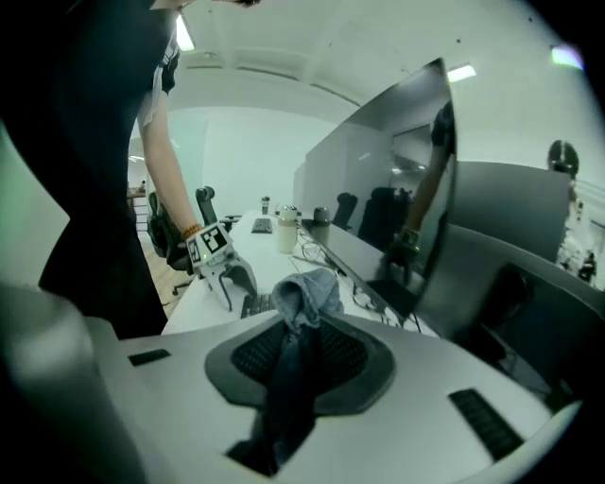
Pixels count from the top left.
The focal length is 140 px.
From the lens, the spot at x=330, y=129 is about 235.5 cm away.
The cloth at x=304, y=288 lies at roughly 10.0 cm from the camera.
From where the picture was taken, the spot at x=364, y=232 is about 25.9 cm away.
